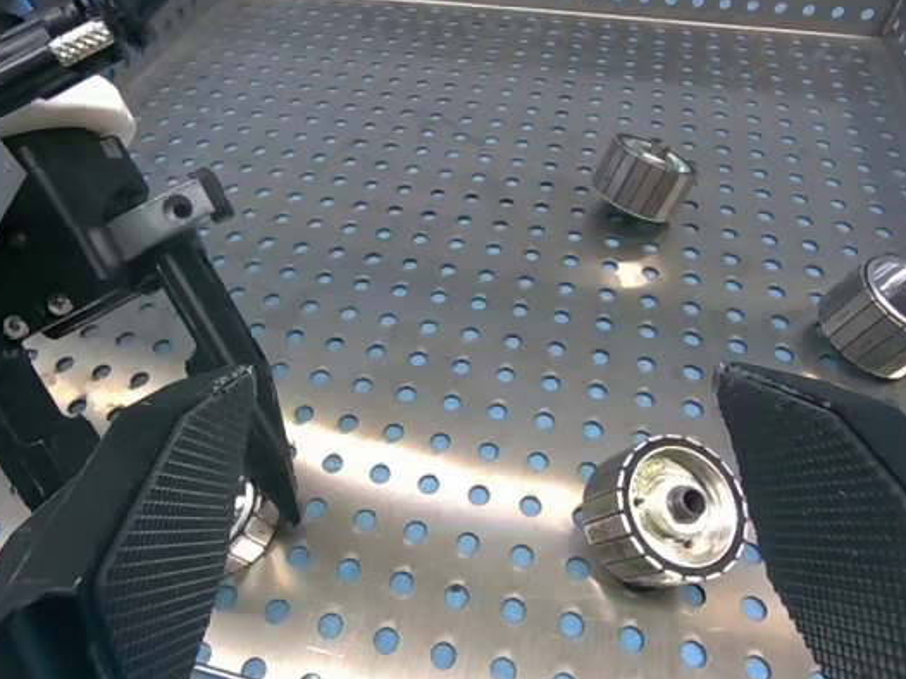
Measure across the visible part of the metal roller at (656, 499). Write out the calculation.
Real span ≈ 3.6 cm
Endpoints: (630, 448), (697, 580)
Span in the image = √((697 − 630)² + (580 − 448)²) = 148 px
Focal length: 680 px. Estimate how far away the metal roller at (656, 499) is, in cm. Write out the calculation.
Distance = focal length × real span ÷ span in the image = 680 × 3.6 ÷ 148 = 16.5 cm
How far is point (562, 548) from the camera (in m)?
0.200
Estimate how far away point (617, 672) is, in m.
0.178
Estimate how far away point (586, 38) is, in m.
0.422
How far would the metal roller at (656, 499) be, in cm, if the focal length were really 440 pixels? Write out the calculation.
Distance = focal length × real span ÷ span in the image = 440 × 3.6 ÷ 148 = 10.7 cm
